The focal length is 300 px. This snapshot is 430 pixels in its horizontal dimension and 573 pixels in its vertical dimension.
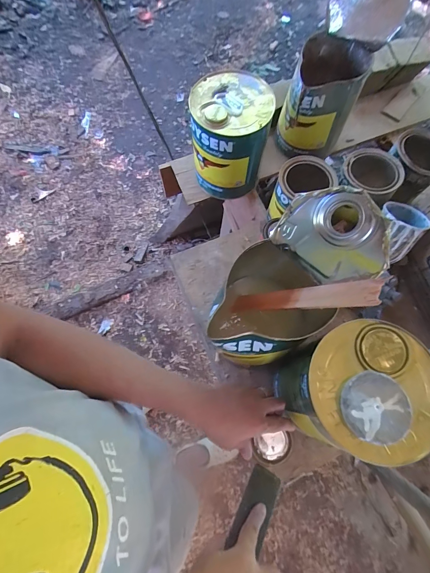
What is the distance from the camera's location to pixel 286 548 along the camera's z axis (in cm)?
110.5

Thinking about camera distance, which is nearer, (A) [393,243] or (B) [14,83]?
(A) [393,243]

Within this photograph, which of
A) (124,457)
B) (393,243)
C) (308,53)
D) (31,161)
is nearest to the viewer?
(124,457)

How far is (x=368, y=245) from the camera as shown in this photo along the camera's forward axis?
0.341m

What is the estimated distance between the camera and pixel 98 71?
166.9 centimetres

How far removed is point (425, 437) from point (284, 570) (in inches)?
43.72

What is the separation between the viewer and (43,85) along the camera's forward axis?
160.9 cm

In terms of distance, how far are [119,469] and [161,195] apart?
150.4cm

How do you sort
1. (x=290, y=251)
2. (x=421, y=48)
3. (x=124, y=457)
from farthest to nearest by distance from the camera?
(x=421, y=48) > (x=290, y=251) > (x=124, y=457)

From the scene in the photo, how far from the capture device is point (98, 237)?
154.1 centimetres

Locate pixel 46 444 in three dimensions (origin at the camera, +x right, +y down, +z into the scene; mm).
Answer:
(-138, 130, 247)

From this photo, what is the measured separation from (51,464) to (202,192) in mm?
630

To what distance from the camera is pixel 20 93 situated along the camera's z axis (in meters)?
1.595

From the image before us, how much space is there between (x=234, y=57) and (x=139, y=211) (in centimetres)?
115.5

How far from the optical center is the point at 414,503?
0.800 meters

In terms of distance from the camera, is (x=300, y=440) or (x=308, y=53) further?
(x=308, y=53)

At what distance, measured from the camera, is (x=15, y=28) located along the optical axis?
1.519m

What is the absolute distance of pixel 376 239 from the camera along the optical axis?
0.333 metres

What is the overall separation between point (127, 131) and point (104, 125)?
136 millimetres

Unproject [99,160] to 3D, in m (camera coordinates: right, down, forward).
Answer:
(-0.632, -0.689, 1.643)

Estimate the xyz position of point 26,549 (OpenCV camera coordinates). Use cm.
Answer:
(-11.8, 16.5, 18.9)

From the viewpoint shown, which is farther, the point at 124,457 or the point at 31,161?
the point at 31,161

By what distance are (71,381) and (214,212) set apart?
1.044 metres
